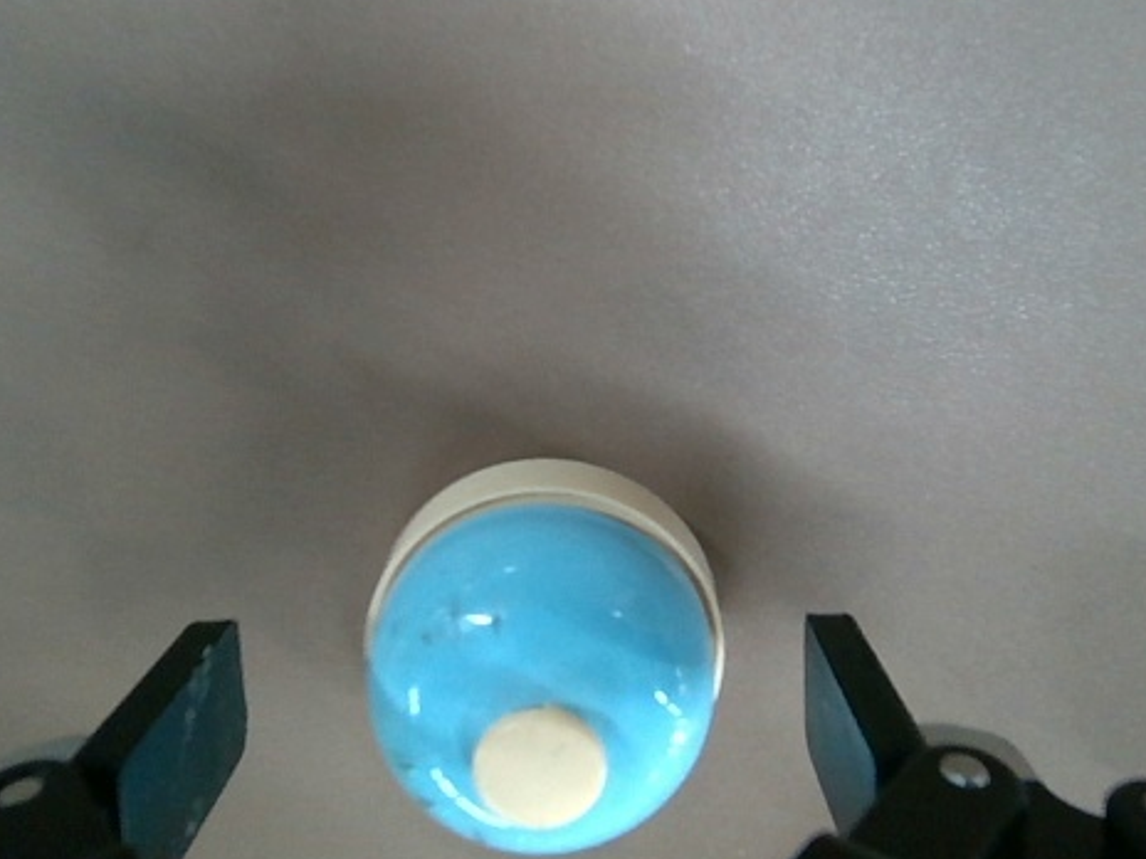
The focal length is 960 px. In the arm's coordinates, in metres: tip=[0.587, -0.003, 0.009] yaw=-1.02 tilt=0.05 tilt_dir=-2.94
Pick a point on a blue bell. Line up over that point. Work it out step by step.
Blue bell: at (547, 655)
Spot straight below the gripper: (523, 635)
Error right in the image ≈ 0.006 m
Error up in the image ≈ 0.009 m (measured in the arm's xy plane; from this camera angle, the point appears below the landing spot)
Image right, in the arm's axes = (cos(yaw), sin(yaw)) = (cos(-1.02), sin(-1.02)) = (0.523, -0.852)
Image up, in the arm's axes = (-sin(yaw), cos(yaw)) = (0.852, 0.523)
Move = error right * image right + error up * image up = 0.006 * (0.523, -0.852) + 0.009 * (0.852, 0.523) = (0.011, 0.000) m
New position = tip + move = (0.587, -0.003) + (0.011, 0.000) = (0.598, -0.003) m
Distance to move = sqrt(0.011^2 + 0.000^2) = 0.011 m
Lined up before the move (within 0.02 m)? 0.011 < 0.02, so yes
